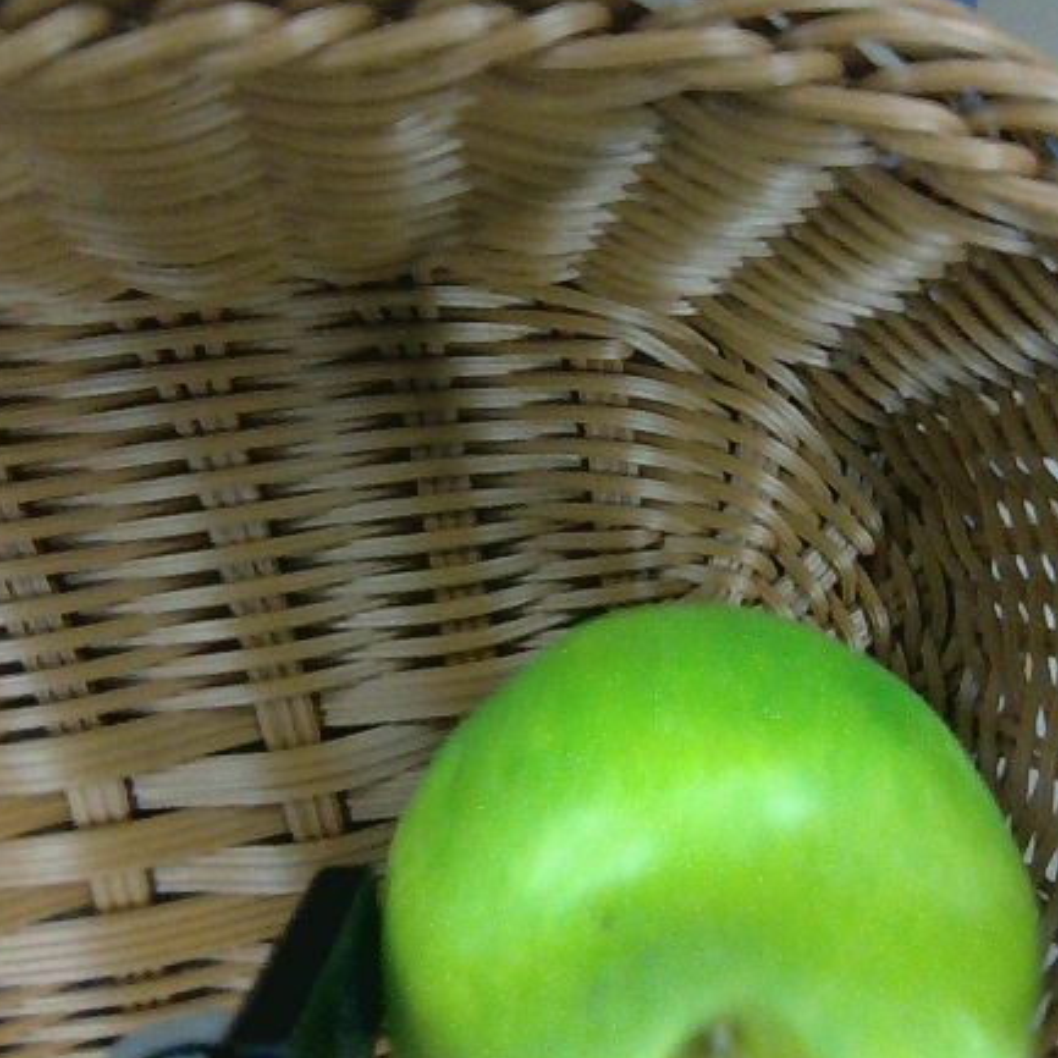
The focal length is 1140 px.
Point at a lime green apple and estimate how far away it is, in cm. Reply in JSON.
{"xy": [704, 841], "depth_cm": 13.0}
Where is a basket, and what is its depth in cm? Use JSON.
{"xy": [362, 299], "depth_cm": 17.2}
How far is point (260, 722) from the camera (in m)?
0.182
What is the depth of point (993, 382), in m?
0.172
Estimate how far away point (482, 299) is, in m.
0.179
